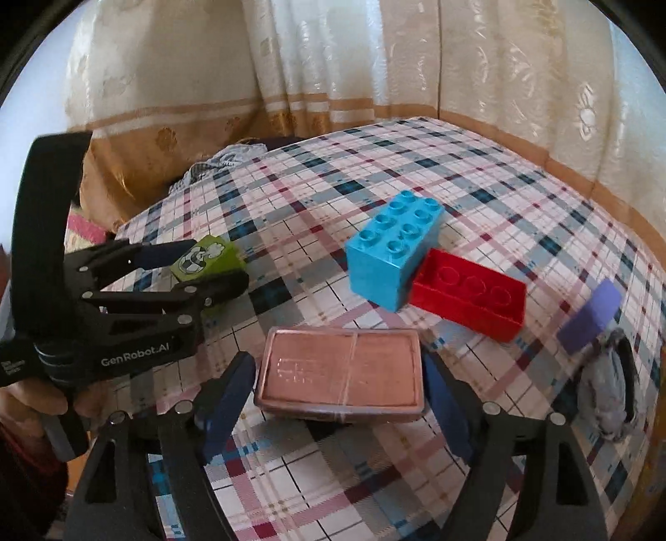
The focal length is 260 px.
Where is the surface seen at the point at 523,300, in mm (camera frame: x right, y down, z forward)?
(100, 7, 110)

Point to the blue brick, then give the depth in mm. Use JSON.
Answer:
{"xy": [393, 248], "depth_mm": 121}

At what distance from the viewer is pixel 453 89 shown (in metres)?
0.312

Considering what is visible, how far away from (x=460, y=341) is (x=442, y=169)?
210 mm

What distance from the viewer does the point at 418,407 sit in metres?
0.090

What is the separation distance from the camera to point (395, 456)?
3.69 inches

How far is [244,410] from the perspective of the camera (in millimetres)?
113

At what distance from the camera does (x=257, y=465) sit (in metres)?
0.094

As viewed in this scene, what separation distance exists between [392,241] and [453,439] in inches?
3.56

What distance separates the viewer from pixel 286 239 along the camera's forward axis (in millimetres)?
192

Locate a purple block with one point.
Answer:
(591, 316)

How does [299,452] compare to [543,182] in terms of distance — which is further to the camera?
[543,182]

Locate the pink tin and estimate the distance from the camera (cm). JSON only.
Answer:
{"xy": [341, 373], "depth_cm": 10.4}

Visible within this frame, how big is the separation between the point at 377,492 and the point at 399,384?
5.1cm

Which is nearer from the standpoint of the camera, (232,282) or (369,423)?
(369,423)

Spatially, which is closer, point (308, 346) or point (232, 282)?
point (308, 346)

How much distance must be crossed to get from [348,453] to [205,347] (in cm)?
10.2

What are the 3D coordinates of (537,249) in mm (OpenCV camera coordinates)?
(164, -30, 159)

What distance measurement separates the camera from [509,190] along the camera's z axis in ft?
0.713

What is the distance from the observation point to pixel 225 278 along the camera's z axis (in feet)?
0.471

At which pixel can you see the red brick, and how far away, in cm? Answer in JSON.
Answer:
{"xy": [470, 296], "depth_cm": 11.9}
